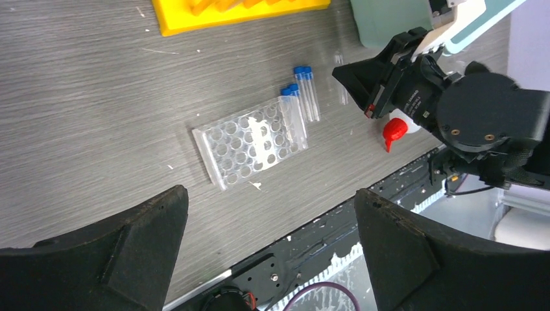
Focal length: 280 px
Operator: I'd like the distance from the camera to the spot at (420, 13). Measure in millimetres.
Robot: Roughly 329 mm from the viewpoint.
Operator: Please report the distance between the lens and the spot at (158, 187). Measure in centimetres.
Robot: Somewhere near 32.6 cm.
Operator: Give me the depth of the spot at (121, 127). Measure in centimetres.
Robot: Roughly 29.4 cm from the viewpoint.
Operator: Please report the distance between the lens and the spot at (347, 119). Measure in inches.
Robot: It's 18.3 in away.
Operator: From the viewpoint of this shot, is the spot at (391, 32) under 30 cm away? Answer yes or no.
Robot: no
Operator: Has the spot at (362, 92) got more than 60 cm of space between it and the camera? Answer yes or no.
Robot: no
